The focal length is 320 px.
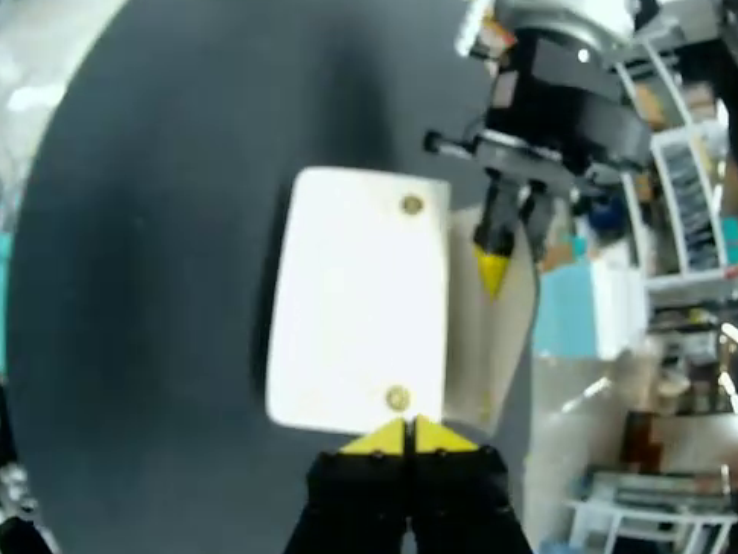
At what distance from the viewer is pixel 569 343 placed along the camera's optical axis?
151.8 centimetres

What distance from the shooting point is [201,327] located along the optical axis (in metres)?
0.238

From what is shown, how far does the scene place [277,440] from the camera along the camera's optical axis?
10.02 inches

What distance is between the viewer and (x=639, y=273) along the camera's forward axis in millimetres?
1207

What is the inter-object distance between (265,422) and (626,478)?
3.490 m

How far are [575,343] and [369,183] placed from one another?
1.714m

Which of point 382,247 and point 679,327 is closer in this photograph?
point 382,247

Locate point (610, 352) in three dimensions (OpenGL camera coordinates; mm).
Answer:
(1243, -381, -1304)

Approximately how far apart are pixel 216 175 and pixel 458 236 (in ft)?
0.730

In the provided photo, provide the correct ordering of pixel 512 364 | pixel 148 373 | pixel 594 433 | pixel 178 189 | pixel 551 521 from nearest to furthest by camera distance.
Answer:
pixel 512 364 < pixel 148 373 < pixel 178 189 < pixel 551 521 < pixel 594 433

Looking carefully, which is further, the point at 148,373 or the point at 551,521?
the point at 551,521

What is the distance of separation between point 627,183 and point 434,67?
8.443ft

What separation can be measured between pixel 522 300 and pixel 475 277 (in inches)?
2.50

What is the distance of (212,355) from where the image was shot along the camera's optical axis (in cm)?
23.9

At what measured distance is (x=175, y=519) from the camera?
182 mm

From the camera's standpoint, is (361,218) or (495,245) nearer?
(495,245)

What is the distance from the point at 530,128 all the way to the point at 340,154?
22.5 cm

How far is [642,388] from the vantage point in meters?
2.830

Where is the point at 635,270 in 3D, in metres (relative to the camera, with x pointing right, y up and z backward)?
(1.324, 0.057, -1.226)

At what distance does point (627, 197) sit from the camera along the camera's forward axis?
2124 mm

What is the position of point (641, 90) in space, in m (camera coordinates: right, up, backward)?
(2.365, 1.776, -1.776)

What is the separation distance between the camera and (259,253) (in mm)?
277

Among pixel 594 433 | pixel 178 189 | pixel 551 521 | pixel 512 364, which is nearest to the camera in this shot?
pixel 512 364
